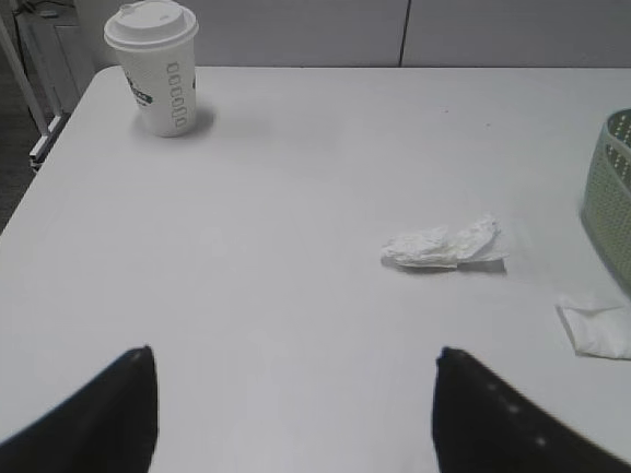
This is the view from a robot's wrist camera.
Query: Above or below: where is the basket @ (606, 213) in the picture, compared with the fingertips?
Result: The basket @ (606, 213) appears above the fingertips in the picture.
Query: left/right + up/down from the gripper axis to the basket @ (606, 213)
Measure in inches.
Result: It's 10.2 in right and 2.2 in down.
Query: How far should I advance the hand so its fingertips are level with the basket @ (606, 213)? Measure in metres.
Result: About 0.326 m along the axis.
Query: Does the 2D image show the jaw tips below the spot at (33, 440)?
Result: No.
